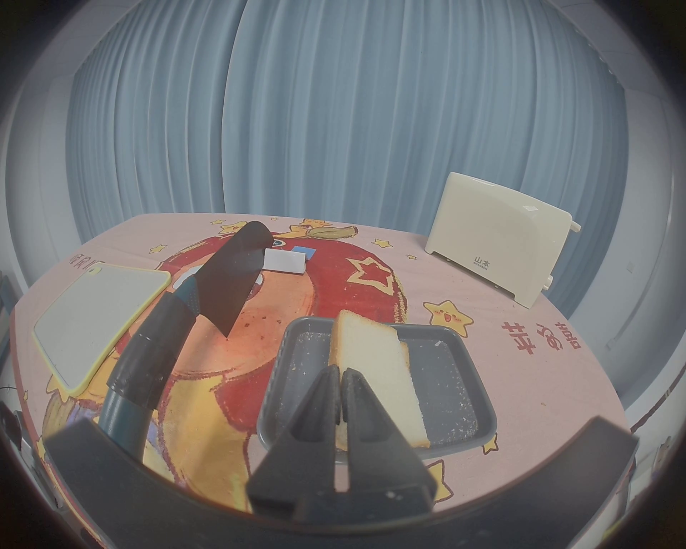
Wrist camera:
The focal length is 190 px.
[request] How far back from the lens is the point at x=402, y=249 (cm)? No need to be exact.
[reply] Around 34 cm
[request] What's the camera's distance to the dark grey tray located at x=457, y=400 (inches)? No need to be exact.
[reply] Around 4 in
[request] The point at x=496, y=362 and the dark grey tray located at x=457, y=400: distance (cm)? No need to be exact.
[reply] Around 7 cm
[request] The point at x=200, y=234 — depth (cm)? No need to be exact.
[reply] Around 32 cm
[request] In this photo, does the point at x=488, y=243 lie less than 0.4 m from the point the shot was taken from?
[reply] Yes
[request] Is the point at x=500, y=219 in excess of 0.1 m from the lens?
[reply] Yes
